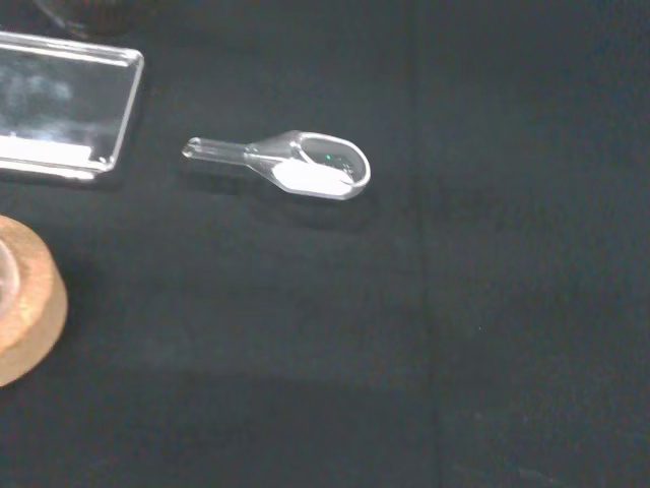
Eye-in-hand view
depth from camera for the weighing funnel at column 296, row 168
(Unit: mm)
364
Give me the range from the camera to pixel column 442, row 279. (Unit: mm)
344
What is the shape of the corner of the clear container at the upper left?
Rounded
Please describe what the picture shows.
A transparent scoop-like vessel with a narrow tubular end lies on a dark surface, with a clear rectangular tray and a tan rounded object partly visible at the left edge.
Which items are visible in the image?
A clear scoop-like funnel, a clear tray, a tan ring-shaped object and part of a dark object
